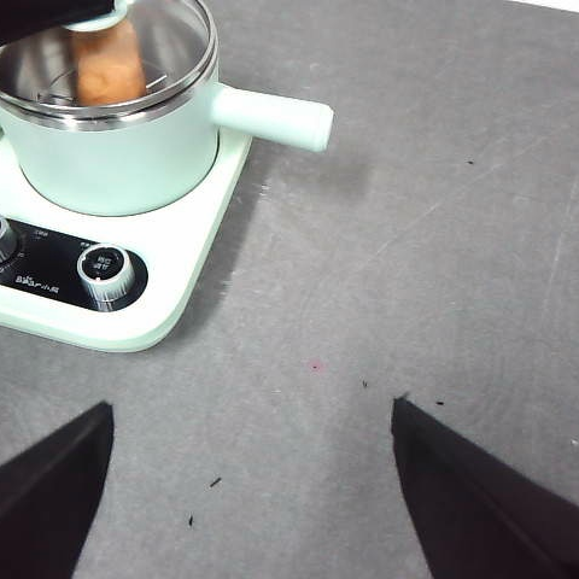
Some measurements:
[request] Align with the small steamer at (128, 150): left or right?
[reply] Left.
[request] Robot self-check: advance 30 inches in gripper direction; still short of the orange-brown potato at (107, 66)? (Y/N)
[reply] N.
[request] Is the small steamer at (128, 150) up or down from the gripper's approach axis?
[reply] Up.
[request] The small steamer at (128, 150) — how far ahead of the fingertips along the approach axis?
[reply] Roughly 24.5 centimetres.
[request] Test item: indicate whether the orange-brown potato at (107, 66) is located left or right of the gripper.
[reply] Left.
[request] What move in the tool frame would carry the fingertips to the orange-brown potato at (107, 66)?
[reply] 9.3 centimetres left, 7.7 centimetres up, 27.4 centimetres forward.
